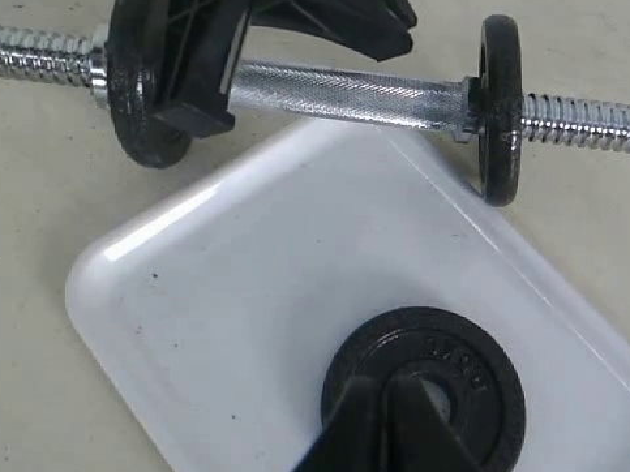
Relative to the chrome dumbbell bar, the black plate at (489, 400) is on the right in the image.
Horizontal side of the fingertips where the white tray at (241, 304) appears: left
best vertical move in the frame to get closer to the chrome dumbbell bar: up
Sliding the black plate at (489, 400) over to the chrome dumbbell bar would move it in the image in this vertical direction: up.
